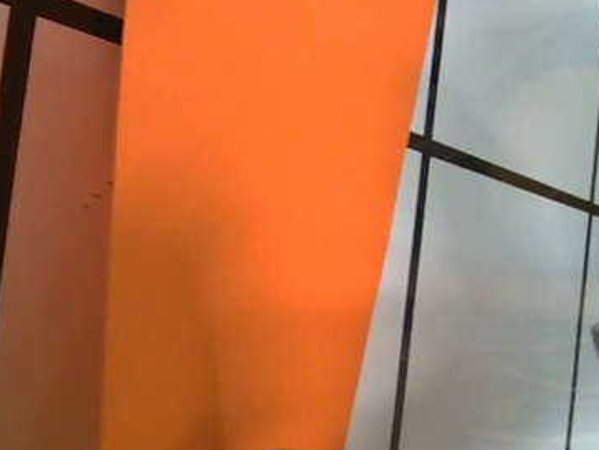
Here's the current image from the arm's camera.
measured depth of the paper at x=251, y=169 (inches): 4
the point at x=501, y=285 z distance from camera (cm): 19
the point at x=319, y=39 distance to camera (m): 0.12
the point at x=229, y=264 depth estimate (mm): 102
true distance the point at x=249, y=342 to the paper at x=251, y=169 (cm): 3
